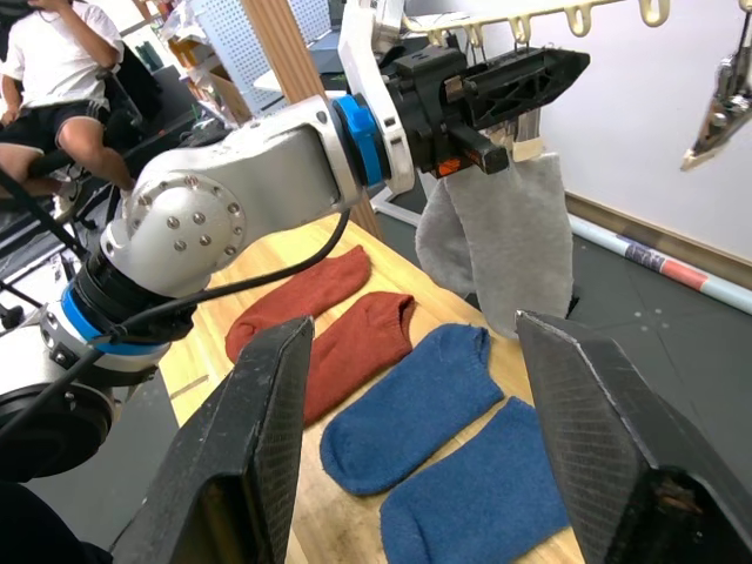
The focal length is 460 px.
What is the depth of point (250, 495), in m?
0.061
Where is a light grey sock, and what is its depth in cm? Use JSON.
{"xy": [510, 210], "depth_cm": 32.4}
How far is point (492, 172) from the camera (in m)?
0.223
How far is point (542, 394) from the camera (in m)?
0.094
